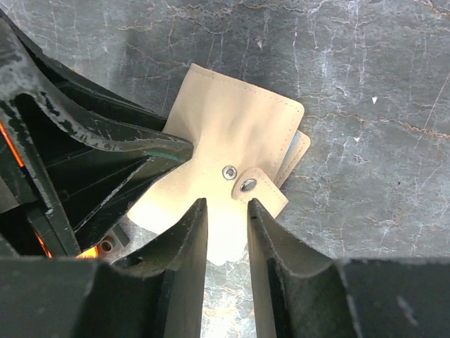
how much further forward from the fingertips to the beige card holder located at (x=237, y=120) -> 47 mm
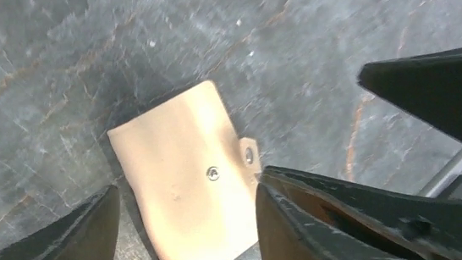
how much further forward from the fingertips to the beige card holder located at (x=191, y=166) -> 48 mm
